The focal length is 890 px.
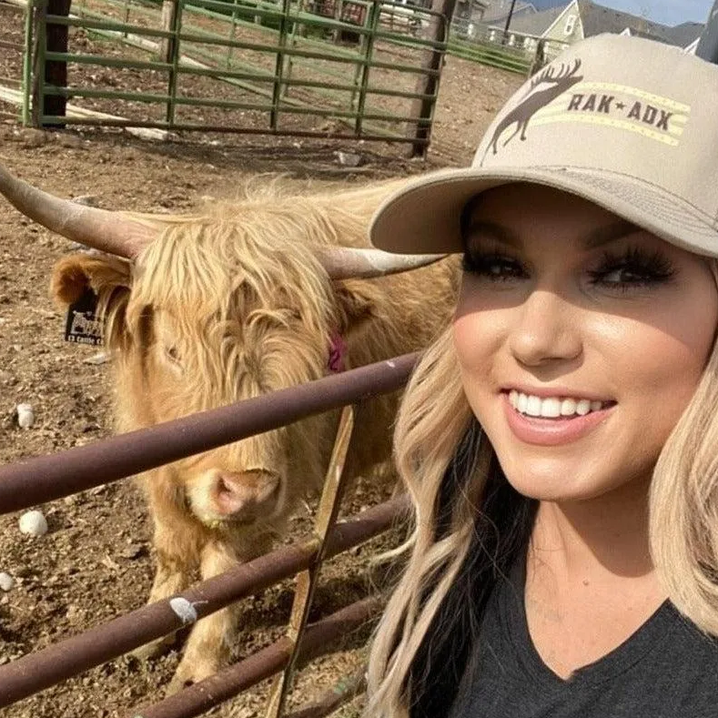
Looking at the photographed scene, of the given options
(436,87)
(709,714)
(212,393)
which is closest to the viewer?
(709,714)

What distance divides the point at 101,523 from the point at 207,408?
127 centimetres

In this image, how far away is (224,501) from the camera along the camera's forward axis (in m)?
2.80

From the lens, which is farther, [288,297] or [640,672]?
[288,297]

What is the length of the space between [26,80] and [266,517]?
7407 mm

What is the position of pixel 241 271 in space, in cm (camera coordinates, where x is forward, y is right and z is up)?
(329, -43, 32)

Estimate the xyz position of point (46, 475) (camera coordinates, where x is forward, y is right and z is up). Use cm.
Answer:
(136, -47, -18)

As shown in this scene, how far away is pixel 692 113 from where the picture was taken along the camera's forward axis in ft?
3.89

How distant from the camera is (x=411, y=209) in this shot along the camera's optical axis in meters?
1.49

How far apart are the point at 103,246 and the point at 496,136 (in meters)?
2.35

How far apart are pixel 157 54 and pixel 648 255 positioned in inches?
593

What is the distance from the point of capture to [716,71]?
48.5 inches

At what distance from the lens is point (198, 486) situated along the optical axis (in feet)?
9.46

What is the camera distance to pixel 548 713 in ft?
4.45

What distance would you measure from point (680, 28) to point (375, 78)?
9.20m

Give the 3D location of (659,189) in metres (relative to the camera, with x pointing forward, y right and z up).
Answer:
(1.18, 0.40, 0.22)

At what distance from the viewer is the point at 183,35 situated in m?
10.2

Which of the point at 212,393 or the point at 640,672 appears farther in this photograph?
the point at 212,393

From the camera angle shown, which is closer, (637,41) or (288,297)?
(637,41)

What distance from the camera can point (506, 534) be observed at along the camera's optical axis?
1.72 meters

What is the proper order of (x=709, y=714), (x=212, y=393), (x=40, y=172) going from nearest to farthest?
(x=709, y=714) → (x=212, y=393) → (x=40, y=172)

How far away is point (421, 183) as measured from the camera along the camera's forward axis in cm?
139

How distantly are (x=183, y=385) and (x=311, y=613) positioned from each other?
1356 mm
